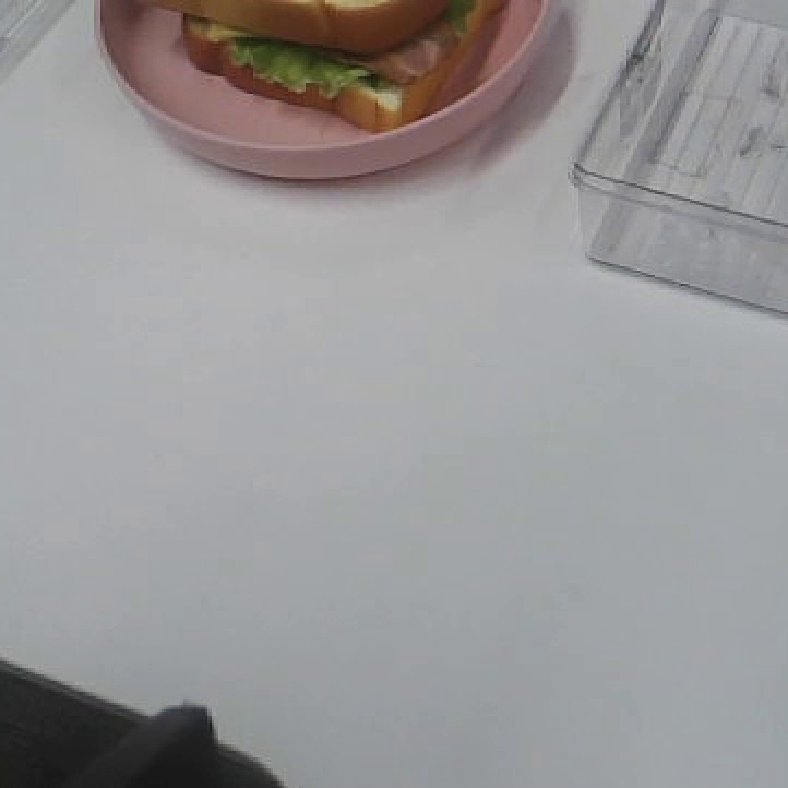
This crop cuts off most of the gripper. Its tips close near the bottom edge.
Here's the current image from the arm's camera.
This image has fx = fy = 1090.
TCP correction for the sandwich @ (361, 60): Left 65 mm; up 75 mm
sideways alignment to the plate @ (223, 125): Left 129 mm
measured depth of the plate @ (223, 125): 486 mm
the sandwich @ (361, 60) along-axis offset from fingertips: 403 mm
